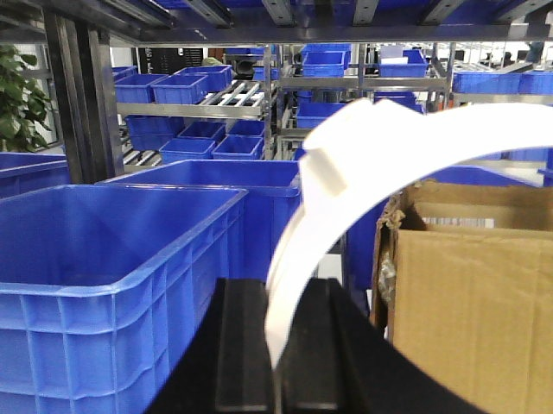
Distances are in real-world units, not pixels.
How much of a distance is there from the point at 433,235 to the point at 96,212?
534 millimetres

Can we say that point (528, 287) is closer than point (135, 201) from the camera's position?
Yes

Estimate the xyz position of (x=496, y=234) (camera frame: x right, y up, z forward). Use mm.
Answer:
(174, -33, 343)

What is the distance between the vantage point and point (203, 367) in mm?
79

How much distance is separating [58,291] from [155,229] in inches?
16.84

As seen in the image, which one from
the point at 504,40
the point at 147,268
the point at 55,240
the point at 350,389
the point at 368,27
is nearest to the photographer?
the point at 350,389

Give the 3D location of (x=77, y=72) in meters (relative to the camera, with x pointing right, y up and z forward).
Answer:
(-0.421, 0.255, 0.915)

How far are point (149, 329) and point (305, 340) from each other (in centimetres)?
26.2

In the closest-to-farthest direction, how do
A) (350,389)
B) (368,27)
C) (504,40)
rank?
(350,389), (504,40), (368,27)

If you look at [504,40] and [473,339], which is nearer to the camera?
[473,339]

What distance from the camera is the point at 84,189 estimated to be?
0.683 m

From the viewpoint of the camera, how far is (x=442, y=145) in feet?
0.308

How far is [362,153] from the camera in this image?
0.321 feet

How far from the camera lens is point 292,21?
102.2 cm

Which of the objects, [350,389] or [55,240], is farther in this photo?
[55,240]

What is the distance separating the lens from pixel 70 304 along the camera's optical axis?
28.1 cm

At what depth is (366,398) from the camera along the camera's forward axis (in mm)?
68

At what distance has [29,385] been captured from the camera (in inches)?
11.71

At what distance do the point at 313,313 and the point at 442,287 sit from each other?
284mm

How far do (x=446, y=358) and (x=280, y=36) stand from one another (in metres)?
0.896

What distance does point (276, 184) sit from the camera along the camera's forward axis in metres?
1.017

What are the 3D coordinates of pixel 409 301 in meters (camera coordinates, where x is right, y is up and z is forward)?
(0.110, -0.091, 0.357)

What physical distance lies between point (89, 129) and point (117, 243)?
37.0 cm
